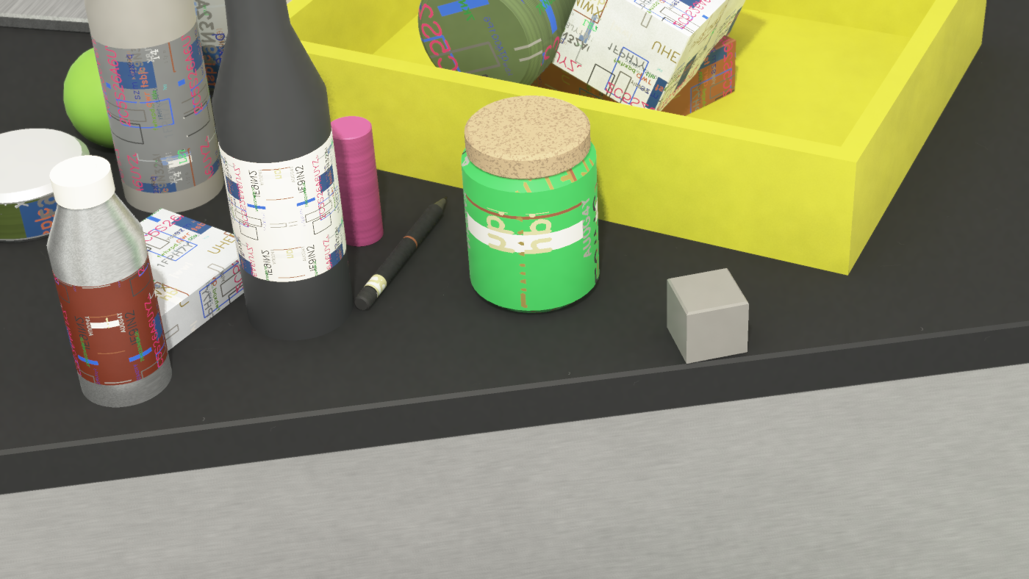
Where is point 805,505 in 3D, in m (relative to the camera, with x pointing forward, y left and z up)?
(1.885, -0.311, -0.231)

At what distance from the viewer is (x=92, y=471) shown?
926mm

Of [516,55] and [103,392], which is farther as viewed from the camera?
[516,55]

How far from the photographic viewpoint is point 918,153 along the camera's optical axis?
1.105 metres

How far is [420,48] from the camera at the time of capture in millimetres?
1246

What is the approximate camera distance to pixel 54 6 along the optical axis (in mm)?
1310

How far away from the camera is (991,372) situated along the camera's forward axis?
2.052 m

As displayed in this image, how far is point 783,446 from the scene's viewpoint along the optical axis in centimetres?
196.4

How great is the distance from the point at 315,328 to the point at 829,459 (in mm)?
1082

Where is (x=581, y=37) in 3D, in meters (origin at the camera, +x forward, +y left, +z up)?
(1.076, -0.041, 0.154)

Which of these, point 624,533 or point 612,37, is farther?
point 624,533

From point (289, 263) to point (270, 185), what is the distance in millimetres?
50

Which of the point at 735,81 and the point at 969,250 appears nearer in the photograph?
the point at 969,250

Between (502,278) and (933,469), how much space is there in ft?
3.531

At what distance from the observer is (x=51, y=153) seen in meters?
1.088

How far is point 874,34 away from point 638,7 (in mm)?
256

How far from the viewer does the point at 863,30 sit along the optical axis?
1236 millimetres
